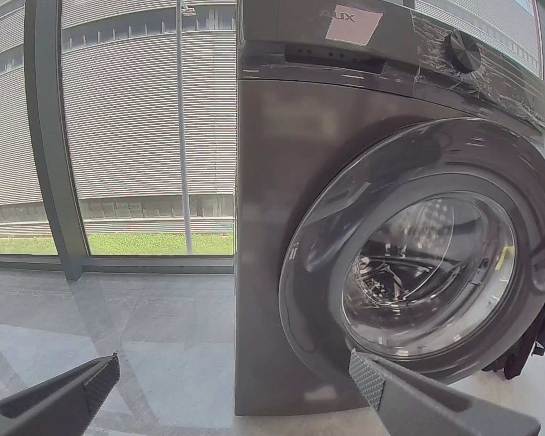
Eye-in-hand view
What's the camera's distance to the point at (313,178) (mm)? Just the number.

308

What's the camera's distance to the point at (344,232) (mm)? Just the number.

314

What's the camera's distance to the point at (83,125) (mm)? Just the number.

852

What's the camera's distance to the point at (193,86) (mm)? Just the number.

893

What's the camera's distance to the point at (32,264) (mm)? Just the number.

933

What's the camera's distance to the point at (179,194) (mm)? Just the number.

1045

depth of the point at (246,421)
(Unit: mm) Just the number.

506

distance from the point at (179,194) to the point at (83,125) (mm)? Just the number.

543

